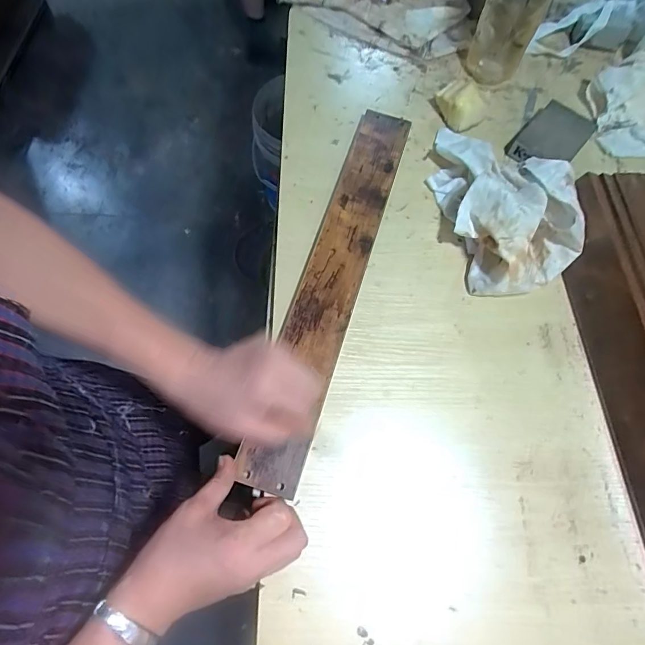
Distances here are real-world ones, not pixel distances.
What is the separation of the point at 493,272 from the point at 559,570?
28.6 cm

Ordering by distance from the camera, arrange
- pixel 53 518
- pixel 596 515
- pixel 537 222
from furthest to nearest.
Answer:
pixel 537 222
pixel 596 515
pixel 53 518

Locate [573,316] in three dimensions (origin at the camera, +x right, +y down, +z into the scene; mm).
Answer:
(278, -7, 482)

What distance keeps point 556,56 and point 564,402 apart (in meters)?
0.485

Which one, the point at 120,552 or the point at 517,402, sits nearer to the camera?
the point at 120,552

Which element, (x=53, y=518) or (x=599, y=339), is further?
(x=599, y=339)

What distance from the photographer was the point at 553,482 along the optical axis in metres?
0.412

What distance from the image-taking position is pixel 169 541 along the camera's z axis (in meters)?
0.320

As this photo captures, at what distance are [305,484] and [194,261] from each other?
3.964 ft

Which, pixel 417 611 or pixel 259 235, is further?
pixel 259 235

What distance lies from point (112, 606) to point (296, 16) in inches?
28.29

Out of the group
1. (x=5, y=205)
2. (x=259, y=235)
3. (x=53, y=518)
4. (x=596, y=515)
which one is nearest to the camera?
(x=53, y=518)

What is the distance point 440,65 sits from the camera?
591 millimetres

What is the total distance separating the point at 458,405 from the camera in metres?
0.435

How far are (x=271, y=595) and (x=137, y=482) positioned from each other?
0.186 metres

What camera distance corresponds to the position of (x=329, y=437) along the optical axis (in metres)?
0.416

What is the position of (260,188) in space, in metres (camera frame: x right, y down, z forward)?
(-0.223, -0.479, 1.555)

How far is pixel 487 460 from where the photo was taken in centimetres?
41.5

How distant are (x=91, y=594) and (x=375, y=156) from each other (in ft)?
1.665

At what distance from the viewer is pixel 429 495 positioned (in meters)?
0.405

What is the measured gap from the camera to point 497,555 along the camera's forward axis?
38.8 cm

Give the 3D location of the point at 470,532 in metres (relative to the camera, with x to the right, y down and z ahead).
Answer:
(0.134, 0.190, 0.395)

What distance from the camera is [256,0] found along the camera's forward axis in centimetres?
170.0
